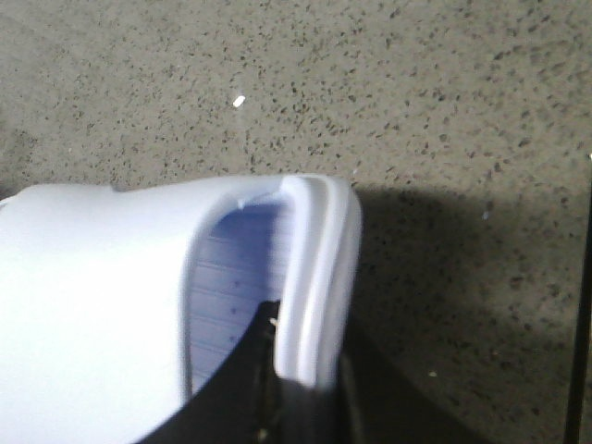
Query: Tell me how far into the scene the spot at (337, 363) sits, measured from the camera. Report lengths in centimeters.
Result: I'd say 8.6 centimeters.
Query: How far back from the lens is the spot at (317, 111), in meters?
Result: Somewhere near 0.198 meters.
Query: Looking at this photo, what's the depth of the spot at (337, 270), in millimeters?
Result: Approximately 92 millimeters.
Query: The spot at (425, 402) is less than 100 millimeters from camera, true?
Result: Yes
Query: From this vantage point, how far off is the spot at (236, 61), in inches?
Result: Its depth is about 9.4 inches.
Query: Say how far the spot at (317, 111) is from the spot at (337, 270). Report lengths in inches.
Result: Approximately 4.7 inches.
